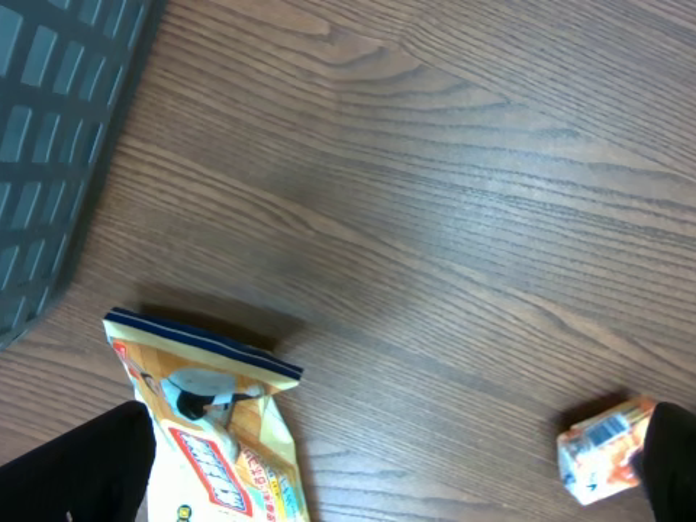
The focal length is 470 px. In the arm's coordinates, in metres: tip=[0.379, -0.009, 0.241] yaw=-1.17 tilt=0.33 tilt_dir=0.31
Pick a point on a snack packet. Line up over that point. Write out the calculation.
Snack packet: at (599, 444)
Spot straight below the gripper: (377, 265)
Error right in the image ≈ 0.158 m
Error up in the image ≈ -0.124 m
Image right, in the arm's axes = (cos(yaw), sin(yaw)) = (cos(-1.17), sin(-1.17)) = (0.390, -0.921)
Image up, in the arm's axes = (-sin(yaw), cos(yaw)) = (0.921, 0.390)
Move = error right × image right + error up × image up = 0.158 × (0.390, -0.921) + (-0.124) × (0.921, 0.390) = (-0.053, -0.194) m
Target = tip + move = (0.379, -0.009) + (-0.053, -0.194) = (0.326, -0.203) m
Length of the move = √((-0.053)² + (-0.194)²) = 0.201 m
Already lined up (within 0.02 m)? 0.201 ≥ 0.02, so no
